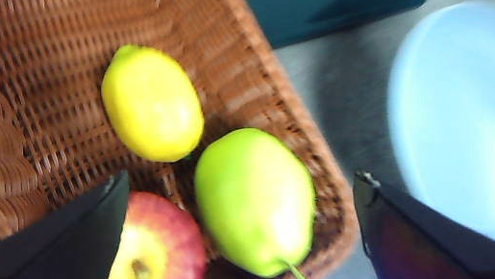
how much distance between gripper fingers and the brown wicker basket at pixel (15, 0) My estimate: 0.247 meters.
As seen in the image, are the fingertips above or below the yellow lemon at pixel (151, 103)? In the image, the fingertips are below the yellow lemon at pixel (151, 103).
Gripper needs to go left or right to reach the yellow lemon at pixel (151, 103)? Left, no doubt.
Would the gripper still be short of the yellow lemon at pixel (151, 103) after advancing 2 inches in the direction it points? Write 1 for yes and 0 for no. 1
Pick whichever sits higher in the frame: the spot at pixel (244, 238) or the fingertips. The fingertips are higher in the frame.
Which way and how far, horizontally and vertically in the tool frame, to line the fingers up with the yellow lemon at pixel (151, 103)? Go 0.053 meters to the left and 0.021 meters down.
